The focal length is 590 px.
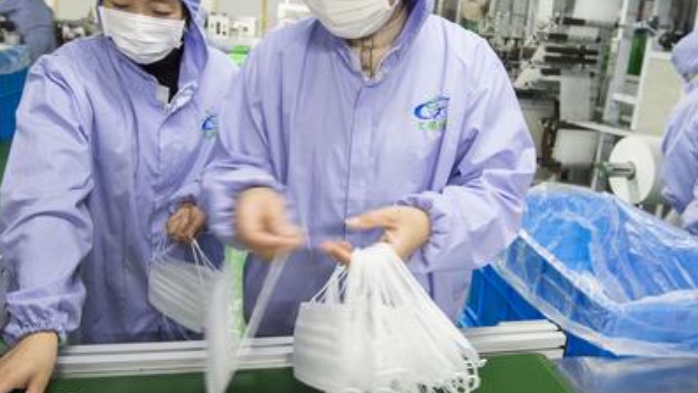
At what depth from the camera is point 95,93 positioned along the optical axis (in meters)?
1.31

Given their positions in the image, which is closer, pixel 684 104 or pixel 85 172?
pixel 85 172

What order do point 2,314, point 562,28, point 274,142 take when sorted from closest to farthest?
1. point 2,314
2. point 274,142
3. point 562,28

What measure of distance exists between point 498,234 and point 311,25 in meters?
0.57

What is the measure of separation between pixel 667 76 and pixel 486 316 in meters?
2.27

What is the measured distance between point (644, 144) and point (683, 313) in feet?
5.99

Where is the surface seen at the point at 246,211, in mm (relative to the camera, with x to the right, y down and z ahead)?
(-162, 23, 946)

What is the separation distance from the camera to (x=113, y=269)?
1.39m

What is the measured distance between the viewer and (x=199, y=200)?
1246 mm

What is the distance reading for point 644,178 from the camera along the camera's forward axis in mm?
2814

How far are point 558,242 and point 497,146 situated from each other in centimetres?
110

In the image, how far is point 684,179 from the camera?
89.9 inches

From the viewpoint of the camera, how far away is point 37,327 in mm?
969

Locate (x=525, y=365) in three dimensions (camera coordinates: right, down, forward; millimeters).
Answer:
(332, 316, 1103)

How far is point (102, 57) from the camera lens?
1379 mm

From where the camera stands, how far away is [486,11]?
4346 mm

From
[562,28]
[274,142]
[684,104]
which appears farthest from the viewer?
[562,28]

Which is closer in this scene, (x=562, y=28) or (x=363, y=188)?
(x=363, y=188)

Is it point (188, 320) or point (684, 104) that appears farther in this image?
point (684, 104)

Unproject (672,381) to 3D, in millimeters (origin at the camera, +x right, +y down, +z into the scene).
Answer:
(628, 358, 1128)

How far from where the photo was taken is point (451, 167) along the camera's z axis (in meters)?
1.13

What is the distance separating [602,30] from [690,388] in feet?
10.5

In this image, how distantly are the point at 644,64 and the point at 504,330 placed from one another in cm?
284
